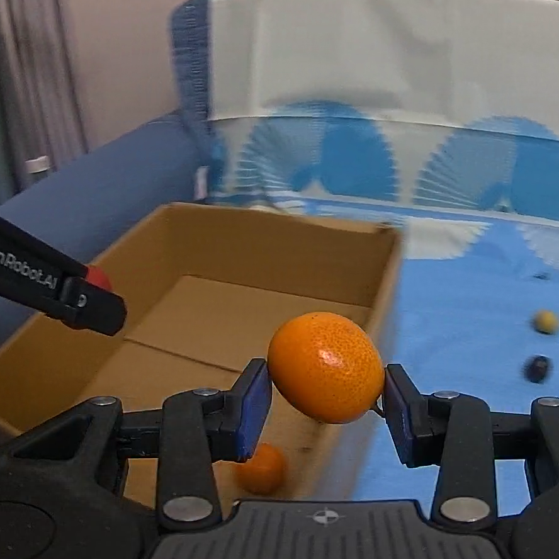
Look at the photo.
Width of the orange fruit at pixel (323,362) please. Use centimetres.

3.0 cm

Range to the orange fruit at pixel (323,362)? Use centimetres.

13.0 cm

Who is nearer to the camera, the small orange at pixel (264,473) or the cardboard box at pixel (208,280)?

The small orange

